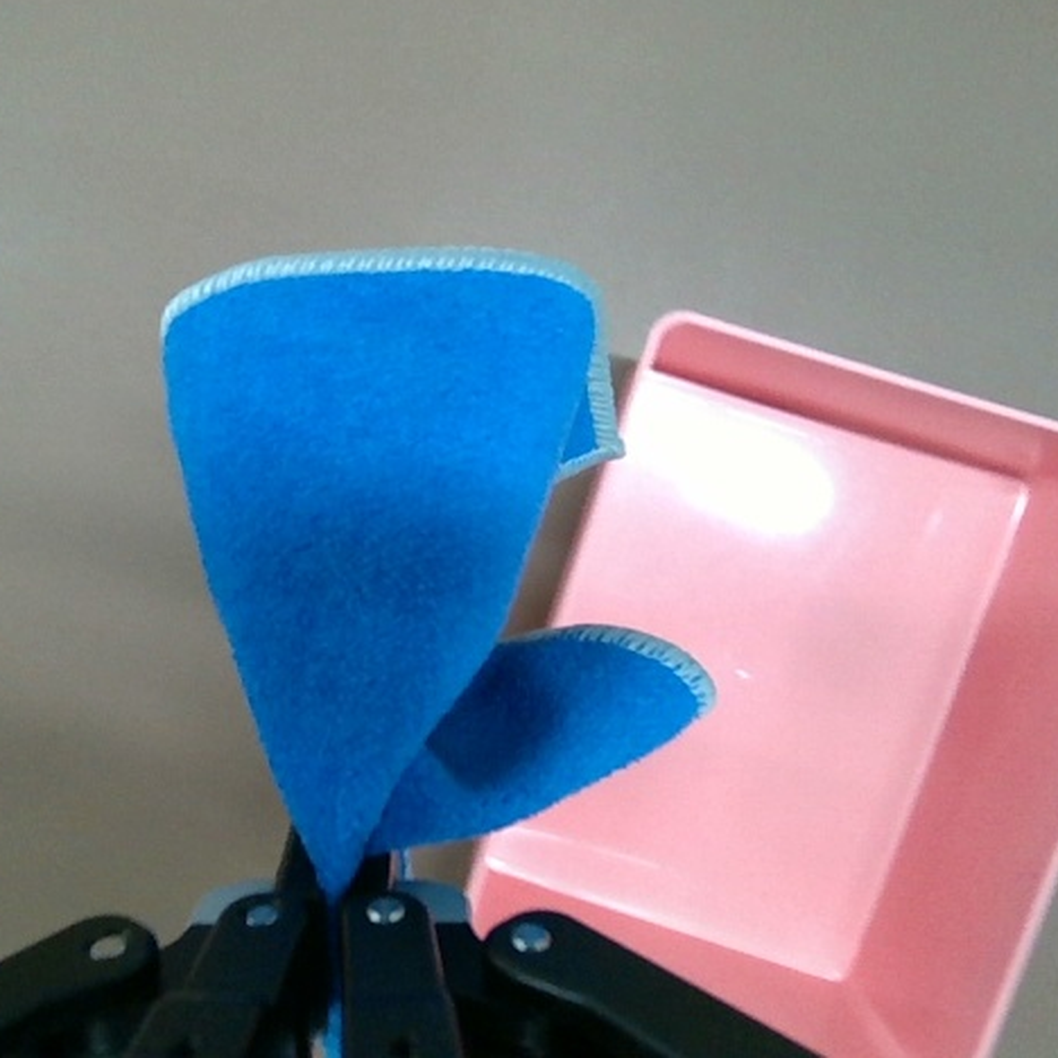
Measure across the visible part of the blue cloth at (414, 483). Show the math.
Physical size ≈ 9.4 cm
Opposite edges: (346, 253), (515, 819)
Size in pixels = √((515 - 346)² + (819 - 253)²) = 591 px
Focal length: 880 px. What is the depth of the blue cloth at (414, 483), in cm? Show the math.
Depth = focal length · physical size / size in pixels = 880 · 9.4 / 591 = 14.0 cm
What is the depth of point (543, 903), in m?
0.494
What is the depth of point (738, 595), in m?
0.485
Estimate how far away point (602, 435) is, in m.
0.166
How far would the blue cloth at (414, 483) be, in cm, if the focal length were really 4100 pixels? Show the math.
Depth = focal length · physical size / size in pixels = 4100 · 9.4 / 591 = 65.2 cm
